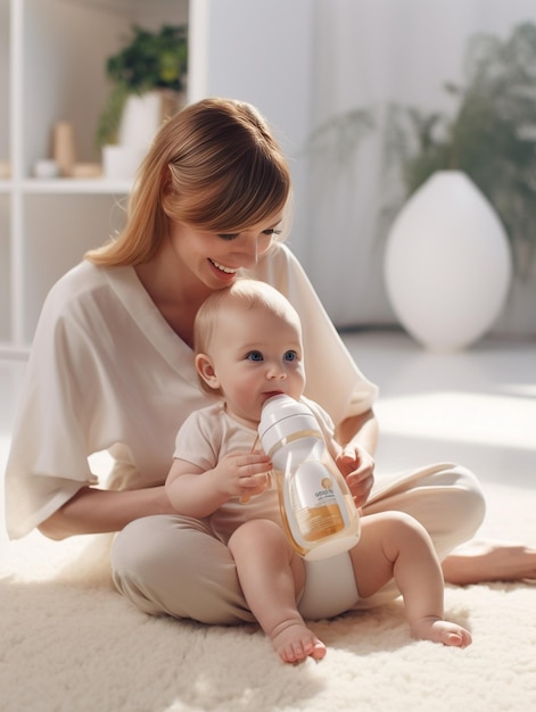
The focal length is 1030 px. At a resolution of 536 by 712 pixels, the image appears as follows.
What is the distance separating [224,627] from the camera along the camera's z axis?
1.05 meters

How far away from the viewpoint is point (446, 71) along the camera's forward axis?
3668mm

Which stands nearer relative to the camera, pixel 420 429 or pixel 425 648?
pixel 425 648

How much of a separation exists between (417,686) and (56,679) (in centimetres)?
32

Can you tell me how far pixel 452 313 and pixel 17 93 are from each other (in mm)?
1532

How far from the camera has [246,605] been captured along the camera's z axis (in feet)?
3.43

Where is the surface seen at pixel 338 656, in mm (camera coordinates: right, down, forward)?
(66, 280, 955)

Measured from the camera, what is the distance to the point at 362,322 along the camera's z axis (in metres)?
3.99

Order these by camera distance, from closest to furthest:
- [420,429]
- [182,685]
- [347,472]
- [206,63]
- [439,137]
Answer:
[182,685] → [347,472] → [420,429] → [206,63] → [439,137]

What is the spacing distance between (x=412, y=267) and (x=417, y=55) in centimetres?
85

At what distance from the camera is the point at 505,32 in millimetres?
3518

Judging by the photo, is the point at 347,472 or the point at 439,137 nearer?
the point at 347,472

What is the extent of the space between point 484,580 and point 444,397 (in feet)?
4.42

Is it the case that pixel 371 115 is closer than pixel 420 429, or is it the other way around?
pixel 420 429

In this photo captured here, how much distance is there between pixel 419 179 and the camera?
3670mm

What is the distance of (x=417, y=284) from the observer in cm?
341

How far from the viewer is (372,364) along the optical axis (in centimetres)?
312

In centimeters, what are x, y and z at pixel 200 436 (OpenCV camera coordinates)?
(-7, 8, 108)

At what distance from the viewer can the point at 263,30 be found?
11.0 feet

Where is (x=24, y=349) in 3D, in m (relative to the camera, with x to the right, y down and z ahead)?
(-0.75, -0.02, 3.17)

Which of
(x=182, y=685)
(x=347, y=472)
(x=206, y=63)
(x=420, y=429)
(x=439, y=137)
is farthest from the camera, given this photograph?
(x=439, y=137)

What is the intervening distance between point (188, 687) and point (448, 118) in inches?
120

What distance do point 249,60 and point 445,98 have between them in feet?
2.68
